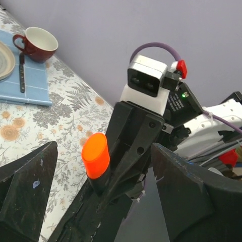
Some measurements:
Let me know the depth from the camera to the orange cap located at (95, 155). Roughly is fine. 14 cm from the camera.
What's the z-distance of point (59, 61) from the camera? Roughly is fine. 75 cm.
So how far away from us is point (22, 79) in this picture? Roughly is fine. Somewhere near 59 cm.
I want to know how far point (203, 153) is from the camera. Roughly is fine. I'd say 81 cm.
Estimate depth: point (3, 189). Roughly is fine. Close to 7 cm.
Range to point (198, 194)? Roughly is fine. About 8 cm.
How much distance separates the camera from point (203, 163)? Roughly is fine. Its depth is about 80 cm.
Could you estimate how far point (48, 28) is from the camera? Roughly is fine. I'd estimate 75 cm.
